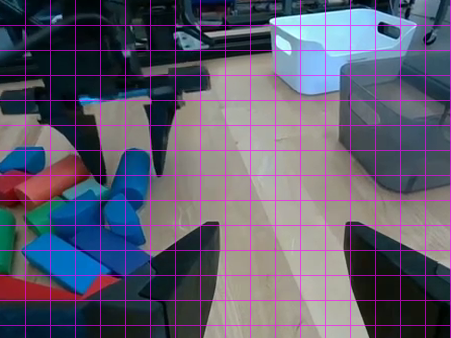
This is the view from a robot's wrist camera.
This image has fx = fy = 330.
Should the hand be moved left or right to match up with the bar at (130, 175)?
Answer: left
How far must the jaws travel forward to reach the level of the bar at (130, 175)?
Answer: around 18.7 centimeters
